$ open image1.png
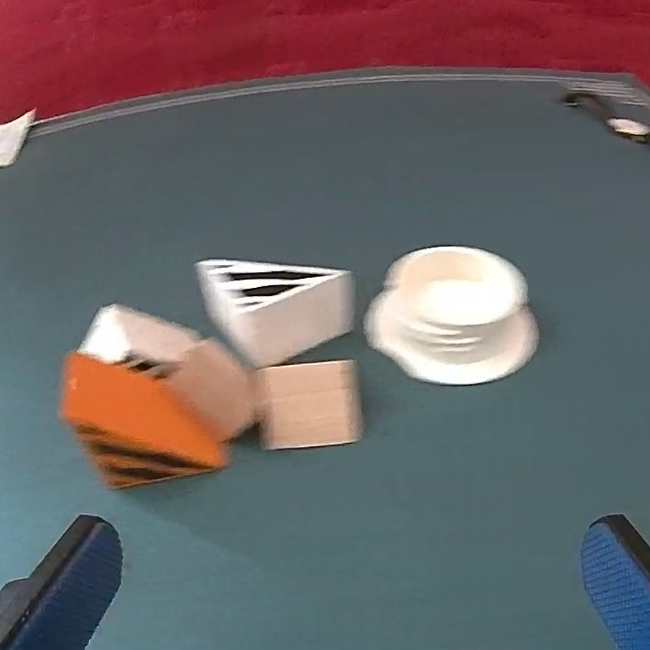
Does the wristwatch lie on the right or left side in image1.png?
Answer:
Right.
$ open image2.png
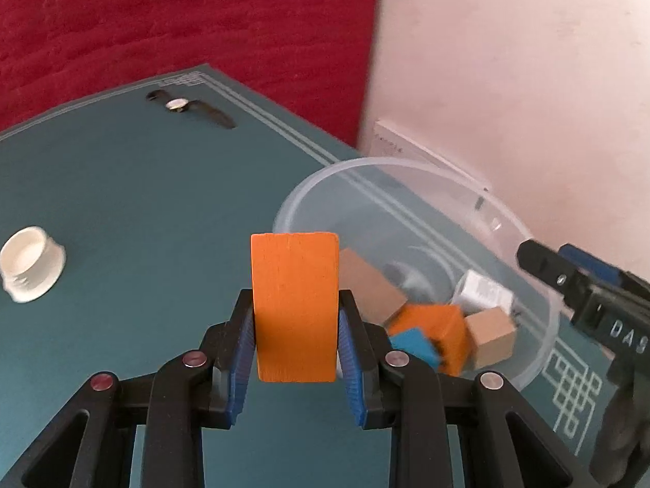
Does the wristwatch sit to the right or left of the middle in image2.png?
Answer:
Left.
